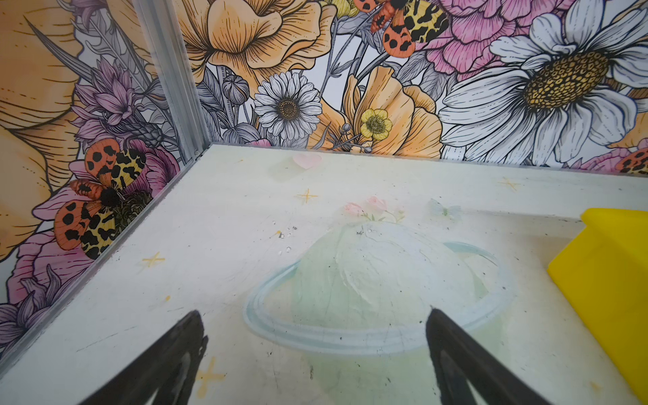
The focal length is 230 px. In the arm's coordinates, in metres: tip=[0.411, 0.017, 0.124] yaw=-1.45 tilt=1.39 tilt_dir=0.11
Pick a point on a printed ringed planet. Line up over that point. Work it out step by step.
Printed ringed planet: pixel (368, 280)
Spot straight below the gripper: below the picture
Offset right in the picture ≈ 0.060 m
Offset up in the picture ≈ 0.093 m
Picture right, in the arm's axes = (cos(yaw), sin(yaw)) = (cos(-1.45), sin(-1.45)) = (0.121, -0.993)
Picture up, in the arm's axes = (-sin(yaw), cos(yaw)) = (0.993, 0.121)
Move = offset right × picture right + offset up × picture up = 0.060 × (0.121, -0.993) + 0.093 × (0.993, 0.121) = (0.100, -0.048) m
New position = tip + move = (0.411, 0.017) + (0.100, -0.048) = (0.511, -0.031) m
Length of the move = √(0.100² + (-0.048)²) = 0.111 m
Lined up to begin with (within 0.02 m)? 0.111 ≥ 0.02, so no
